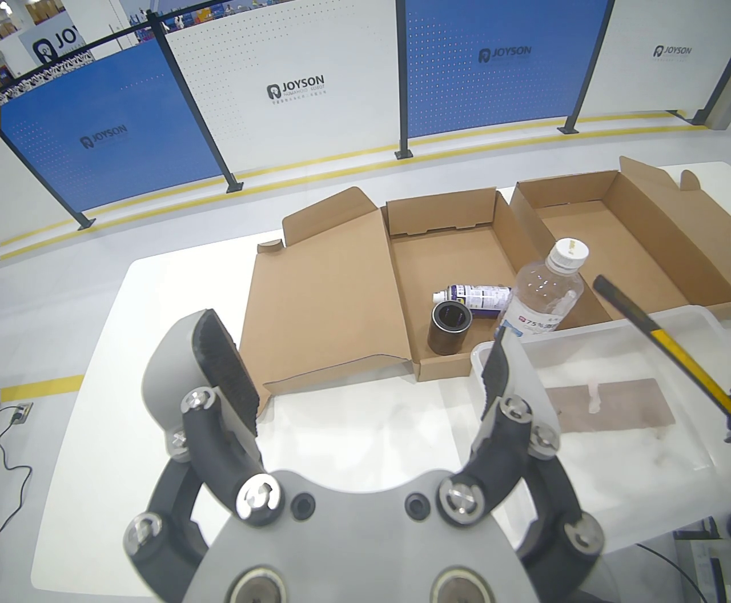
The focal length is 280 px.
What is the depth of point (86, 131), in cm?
182.6
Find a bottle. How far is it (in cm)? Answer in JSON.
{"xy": [542, 297], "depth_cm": 28.1}
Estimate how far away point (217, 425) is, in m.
0.08
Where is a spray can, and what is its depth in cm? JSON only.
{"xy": [474, 297], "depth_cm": 39.9}
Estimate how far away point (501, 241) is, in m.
0.50
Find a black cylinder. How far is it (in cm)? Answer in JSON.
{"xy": [448, 331], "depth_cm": 34.4}
